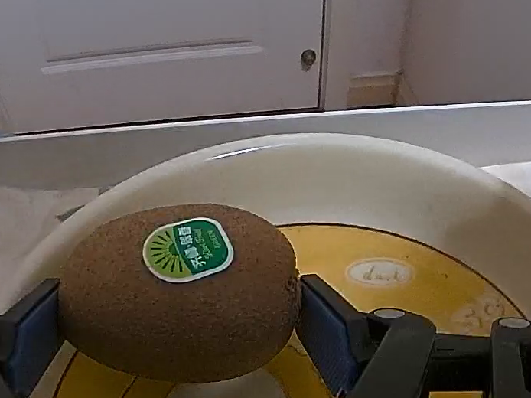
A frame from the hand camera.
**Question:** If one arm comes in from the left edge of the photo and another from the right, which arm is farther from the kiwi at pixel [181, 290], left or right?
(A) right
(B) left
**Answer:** A

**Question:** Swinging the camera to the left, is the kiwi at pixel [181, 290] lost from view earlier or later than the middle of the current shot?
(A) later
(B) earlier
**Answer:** A

